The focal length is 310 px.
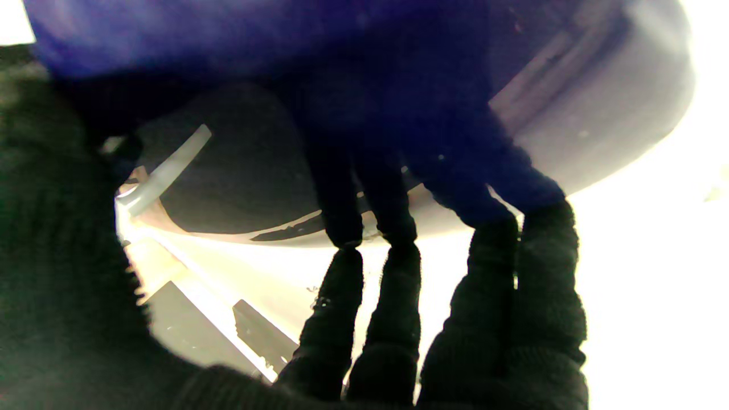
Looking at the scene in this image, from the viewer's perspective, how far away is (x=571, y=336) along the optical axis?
74mm

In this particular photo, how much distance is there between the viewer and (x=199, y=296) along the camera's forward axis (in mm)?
626

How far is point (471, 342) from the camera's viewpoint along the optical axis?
7.8 cm

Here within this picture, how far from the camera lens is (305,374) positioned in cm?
9.9

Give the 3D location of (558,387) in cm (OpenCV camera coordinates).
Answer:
(4.2, 3.9, 6.6)

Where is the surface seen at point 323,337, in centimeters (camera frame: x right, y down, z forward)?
(-1.4, 4.6, 11.0)

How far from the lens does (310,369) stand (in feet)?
0.33

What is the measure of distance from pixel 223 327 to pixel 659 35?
0.64 meters

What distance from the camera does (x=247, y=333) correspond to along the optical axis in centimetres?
54.4

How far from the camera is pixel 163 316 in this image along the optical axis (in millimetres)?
601

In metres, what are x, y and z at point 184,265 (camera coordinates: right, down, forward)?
(-0.400, 0.129, 0.691)

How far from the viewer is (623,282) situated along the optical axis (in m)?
0.13

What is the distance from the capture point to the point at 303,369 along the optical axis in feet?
0.33
